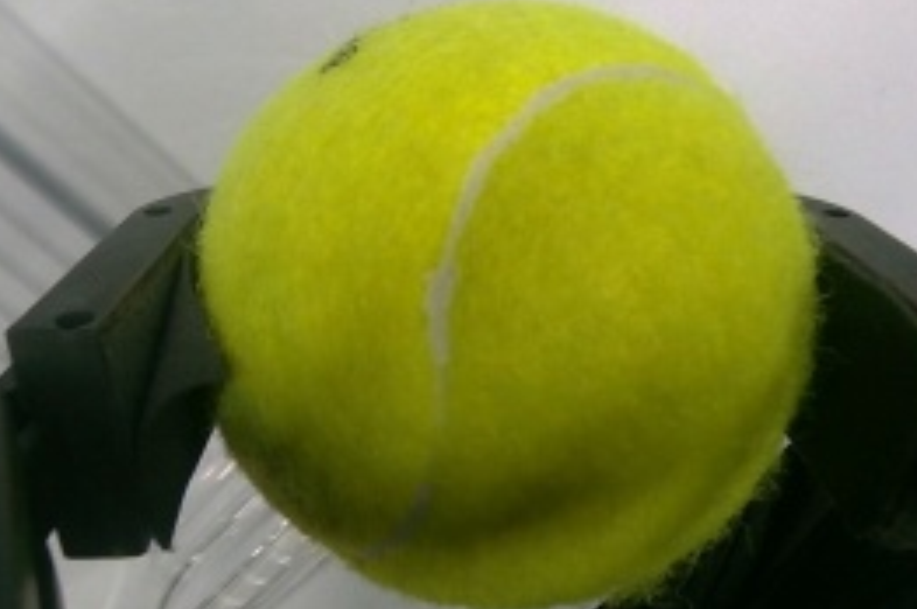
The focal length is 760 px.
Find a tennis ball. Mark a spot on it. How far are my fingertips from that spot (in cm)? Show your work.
Where the fingertips would meet: pixel (485, 254), depth: about 10.8 cm
Tennis ball: pixel (505, 243), depth: about 7.1 cm
Forward = object depth - fingertip depth = 7.1 - 10.8 = -3.7 cm
Right of the fingertips: about 0.0 cm
Down from the fingertips: about 0.1 cm
Total distance = sqrt(forward^2 + right^2 + down^2) = sqrt((-3.7)^2 + 0.0^2 + 0.1^2) = 3.7 cm
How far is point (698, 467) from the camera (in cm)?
7.7
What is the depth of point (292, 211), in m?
0.078
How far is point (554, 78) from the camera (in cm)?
7.4
